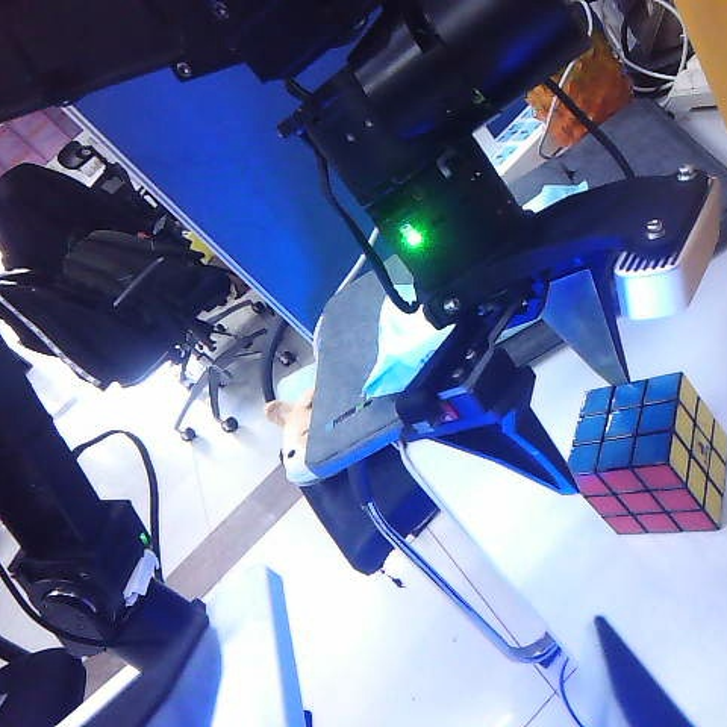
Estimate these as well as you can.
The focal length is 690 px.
Query: how far forward must the claw go to be level with the cube at (648, 458)
I need it in cm. Return JSON.
Result: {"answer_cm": 19.1}
Query: Exercise: find the lateral displacement from the fingertips to the cube at (648, 458). I need it in cm. Return JSON. Use signs: + is left.
Result: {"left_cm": -9.0}
